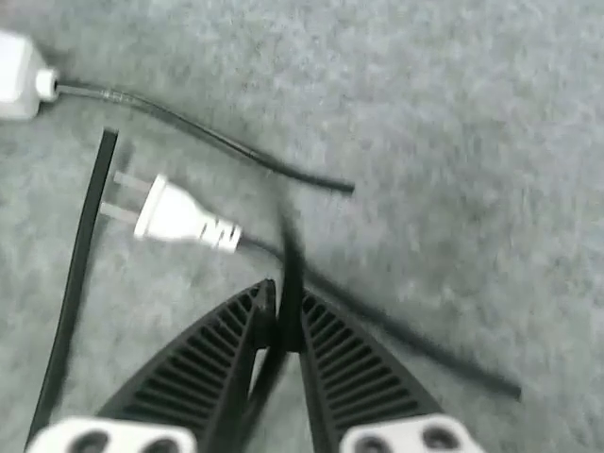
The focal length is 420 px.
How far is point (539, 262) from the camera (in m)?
0.19
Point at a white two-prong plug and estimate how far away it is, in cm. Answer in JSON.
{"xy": [171, 217], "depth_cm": 16.4}
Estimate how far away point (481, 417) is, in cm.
17.0
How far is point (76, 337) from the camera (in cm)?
15.8
